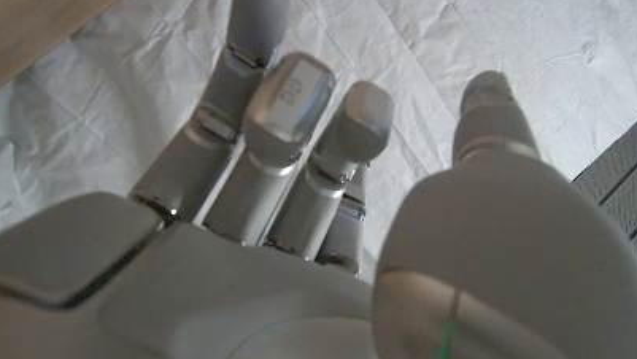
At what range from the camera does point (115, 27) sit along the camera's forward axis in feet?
1.812

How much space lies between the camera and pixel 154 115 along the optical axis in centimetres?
58.4

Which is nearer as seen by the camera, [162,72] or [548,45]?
[162,72]

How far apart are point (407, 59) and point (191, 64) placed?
1.297 feet

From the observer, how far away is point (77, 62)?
0.565 m

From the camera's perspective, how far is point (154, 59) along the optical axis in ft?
1.849

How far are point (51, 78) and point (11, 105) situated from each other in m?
0.072

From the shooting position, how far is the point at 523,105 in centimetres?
74.1

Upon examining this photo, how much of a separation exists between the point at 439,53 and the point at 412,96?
3.79 inches

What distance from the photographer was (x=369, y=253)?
0.734 m

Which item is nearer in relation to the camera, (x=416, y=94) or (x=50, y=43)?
(x=50, y=43)

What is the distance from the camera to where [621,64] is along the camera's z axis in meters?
0.772

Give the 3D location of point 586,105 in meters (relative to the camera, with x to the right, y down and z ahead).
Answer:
(0.617, -0.157, 0.775)

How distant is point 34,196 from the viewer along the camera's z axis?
58.9cm

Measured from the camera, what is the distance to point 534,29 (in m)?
0.707

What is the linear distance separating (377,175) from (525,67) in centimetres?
38.7

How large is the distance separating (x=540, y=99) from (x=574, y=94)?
90 millimetres

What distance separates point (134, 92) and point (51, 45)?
12.2 cm

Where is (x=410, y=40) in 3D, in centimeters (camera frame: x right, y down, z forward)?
(18.0, -25.1, 66.4)

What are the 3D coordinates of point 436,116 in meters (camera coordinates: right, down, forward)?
(0.242, -0.120, 0.707)
